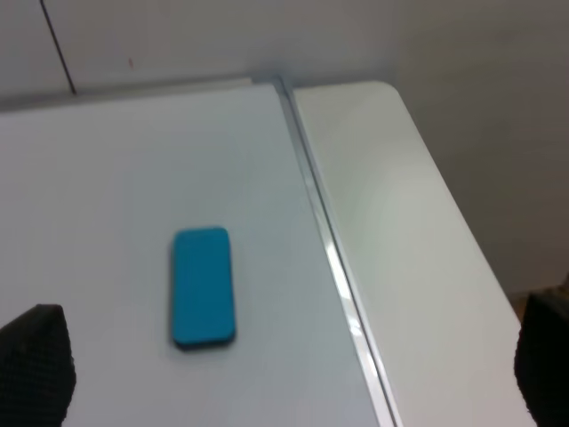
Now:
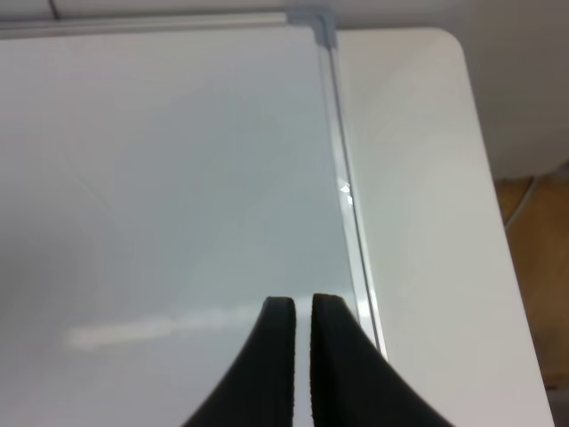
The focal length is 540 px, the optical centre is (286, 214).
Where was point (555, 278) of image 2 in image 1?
out of view
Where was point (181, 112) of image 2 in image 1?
[169, 144]
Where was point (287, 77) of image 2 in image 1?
[255, 118]
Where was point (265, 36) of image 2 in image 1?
[237, 95]
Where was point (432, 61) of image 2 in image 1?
[374, 102]
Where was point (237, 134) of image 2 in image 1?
[215, 154]
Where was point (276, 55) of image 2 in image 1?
[246, 105]
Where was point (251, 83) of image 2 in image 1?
[226, 123]
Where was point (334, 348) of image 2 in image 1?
on the gripper
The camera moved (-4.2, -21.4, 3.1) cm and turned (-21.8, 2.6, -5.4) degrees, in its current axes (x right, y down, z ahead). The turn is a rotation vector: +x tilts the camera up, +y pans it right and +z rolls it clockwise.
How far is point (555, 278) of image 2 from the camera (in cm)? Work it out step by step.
In image 1: out of view, so can't triangulate
Depth ≈ 129.8 cm
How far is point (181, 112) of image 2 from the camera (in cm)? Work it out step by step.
In image 1: (169, 144)
Lens distortion: small
With the camera's turn undone = (169, 144) rotated by (21.8, -2.6, 5.4) degrees = (143, -104)
Disparity in y = -104 − 112 = -216 px
Pixels from centre = -104 − 214 = -318 px
Depth = (focal length × move down − pixels from centre × move ahead) ÷ disparity = (540 × (-21.4) − (-318) × 3.1) ÷ (-216) = (-11556 − (-985.8)) ÷ (-216) = -10570.2 ÷ (-216) = 48.9 cm
